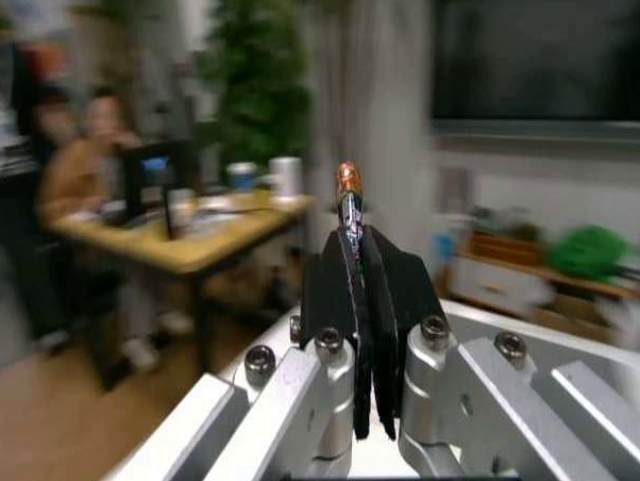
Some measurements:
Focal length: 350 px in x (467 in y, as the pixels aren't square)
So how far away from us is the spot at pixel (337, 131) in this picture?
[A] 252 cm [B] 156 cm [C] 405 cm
[A]
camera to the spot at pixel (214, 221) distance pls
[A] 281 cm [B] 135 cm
[B]
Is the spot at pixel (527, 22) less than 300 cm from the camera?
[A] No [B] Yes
[B]
